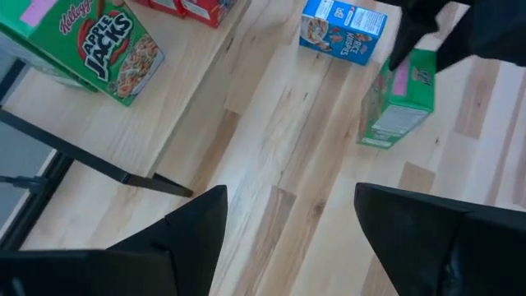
**Question:** To end up at the red box at pixel (209, 13), should the blue cereal box at pixel (342, 28) be nudged left or right?
**Answer:** left

**Question:** Would a 17 inches forward shift leave the gripper's fingertips short of the red box at pixel (209, 13)?
**Answer:** no

